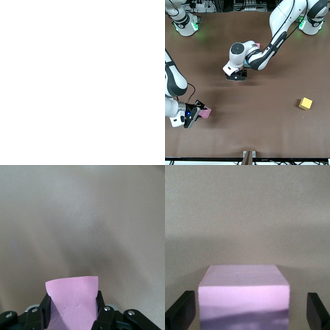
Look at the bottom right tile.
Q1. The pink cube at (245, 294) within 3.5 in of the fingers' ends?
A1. yes

